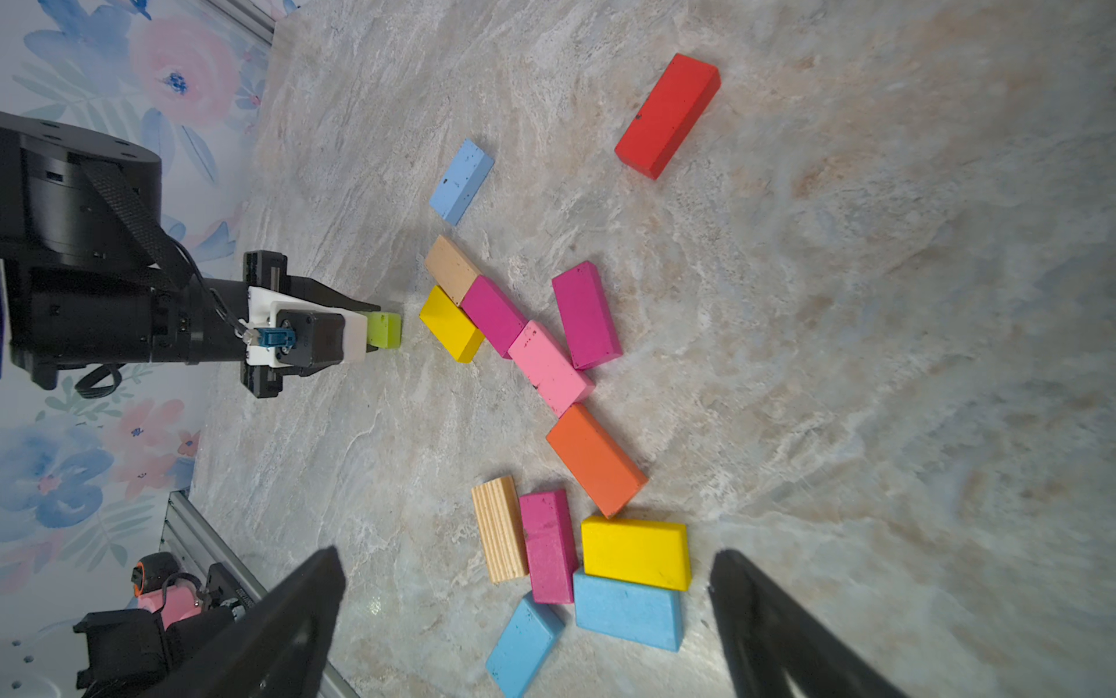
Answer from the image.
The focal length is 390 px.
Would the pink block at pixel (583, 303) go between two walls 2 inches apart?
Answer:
yes
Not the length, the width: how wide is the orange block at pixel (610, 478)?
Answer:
1.3 inches
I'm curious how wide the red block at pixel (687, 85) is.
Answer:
1.3 inches
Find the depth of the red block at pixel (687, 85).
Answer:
9.1 inches
